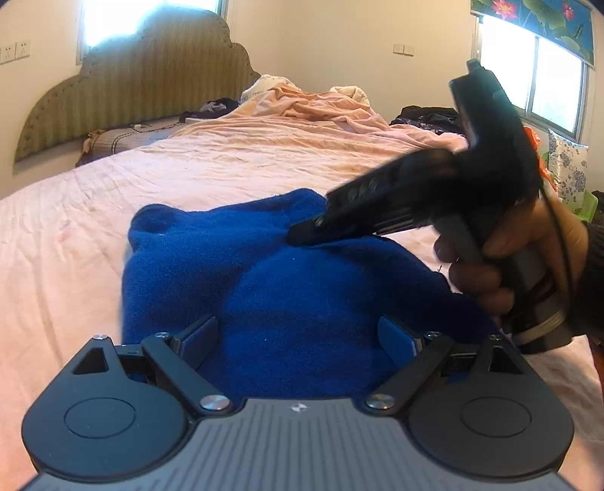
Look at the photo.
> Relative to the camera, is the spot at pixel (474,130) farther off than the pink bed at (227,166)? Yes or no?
no
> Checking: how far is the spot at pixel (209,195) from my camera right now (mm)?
It's roughly 348 mm from the lens.
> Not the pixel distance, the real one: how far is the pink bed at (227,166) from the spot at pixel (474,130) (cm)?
Best guess: 41.2 cm.
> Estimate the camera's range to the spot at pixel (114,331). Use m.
Roughly 0.151 m from the viewpoint.
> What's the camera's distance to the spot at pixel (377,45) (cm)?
It's roughly 175.8 cm from the lens.
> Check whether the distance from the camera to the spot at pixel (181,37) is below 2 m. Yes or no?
yes
